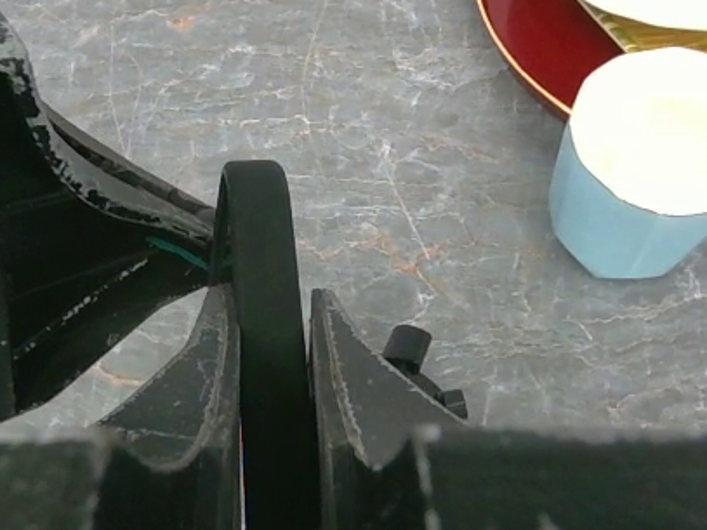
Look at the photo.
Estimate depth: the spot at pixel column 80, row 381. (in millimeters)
I'd say 394 mm.
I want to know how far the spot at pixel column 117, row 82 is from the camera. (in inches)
That's 18.7 in.
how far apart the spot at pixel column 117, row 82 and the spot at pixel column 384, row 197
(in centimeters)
I get 22.0 cm.
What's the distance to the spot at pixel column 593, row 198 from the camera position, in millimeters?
302 mm or so.
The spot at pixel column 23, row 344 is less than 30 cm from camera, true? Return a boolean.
True
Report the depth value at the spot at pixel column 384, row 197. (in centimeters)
The depth is 41.9 cm.
